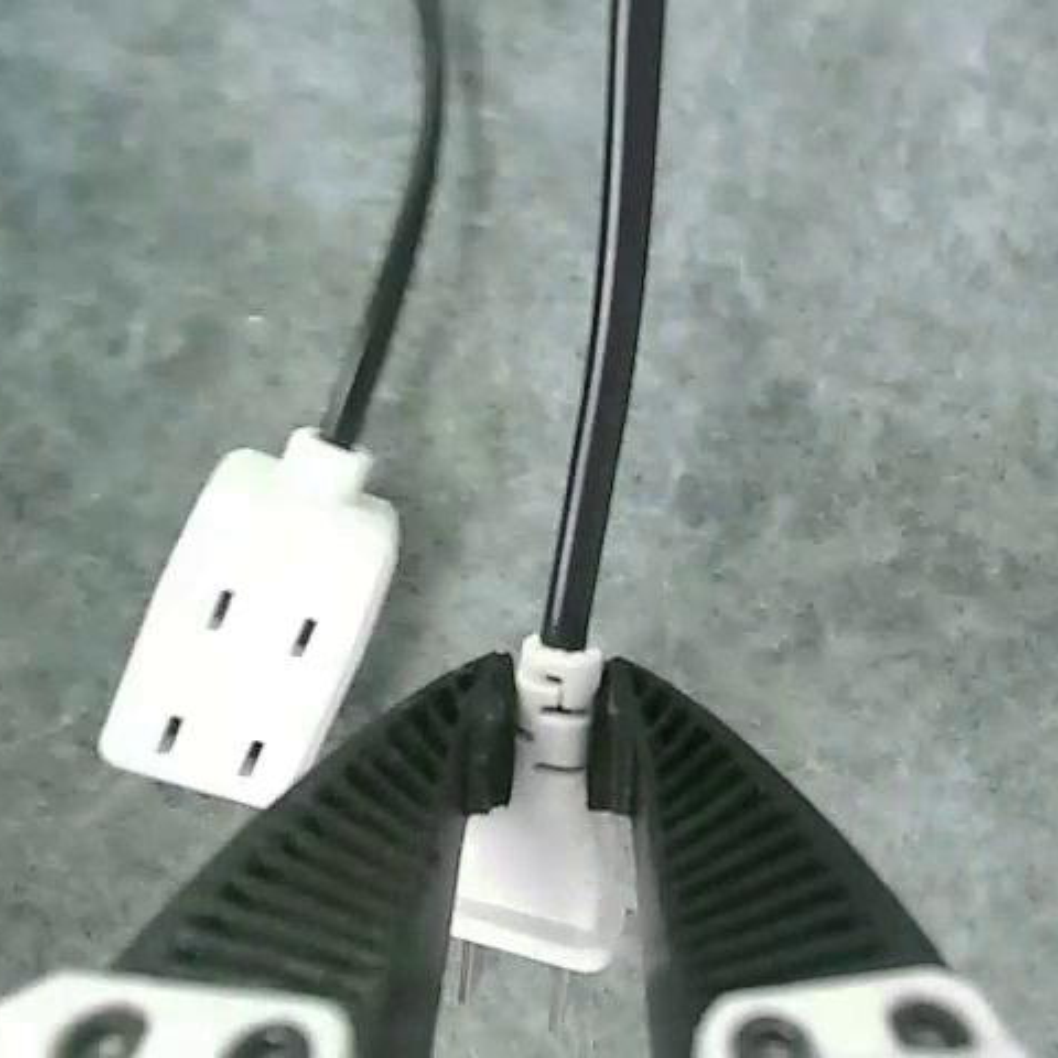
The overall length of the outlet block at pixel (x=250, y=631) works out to 5.6 centimeters.
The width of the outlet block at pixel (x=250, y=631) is 3.2 centimeters.
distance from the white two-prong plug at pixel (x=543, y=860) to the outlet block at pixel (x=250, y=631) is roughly 5.5 centimeters
